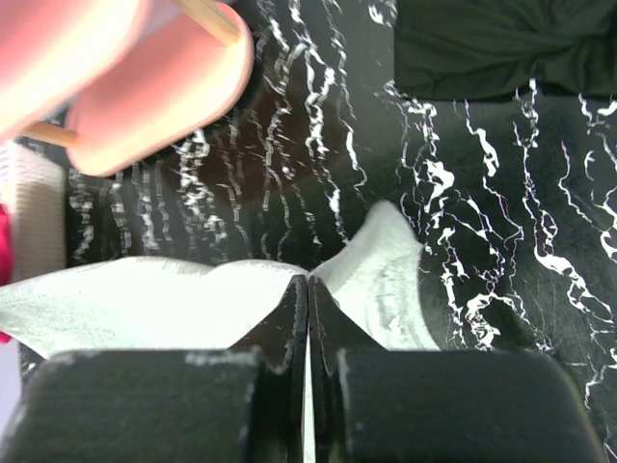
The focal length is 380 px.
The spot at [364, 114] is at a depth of 0.454 m.
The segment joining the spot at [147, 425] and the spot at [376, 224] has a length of 0.416 m.
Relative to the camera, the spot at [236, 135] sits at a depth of 0.537 m.
